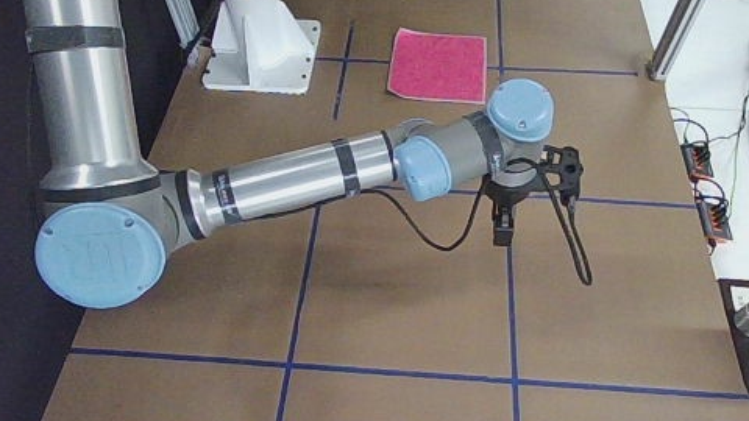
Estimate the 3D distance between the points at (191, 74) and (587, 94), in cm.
98.5
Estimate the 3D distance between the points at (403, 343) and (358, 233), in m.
0.253
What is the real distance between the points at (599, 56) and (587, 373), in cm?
85.5
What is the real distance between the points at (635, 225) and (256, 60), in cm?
94.1
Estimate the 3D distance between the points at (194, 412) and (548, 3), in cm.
136.2
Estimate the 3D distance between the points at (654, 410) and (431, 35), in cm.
102.7
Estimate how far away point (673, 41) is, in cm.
133.7
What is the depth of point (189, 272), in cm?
113.0
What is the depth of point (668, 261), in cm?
114.1
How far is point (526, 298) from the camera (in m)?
1.095
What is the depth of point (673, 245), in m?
1.159
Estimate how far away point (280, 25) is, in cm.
137.9
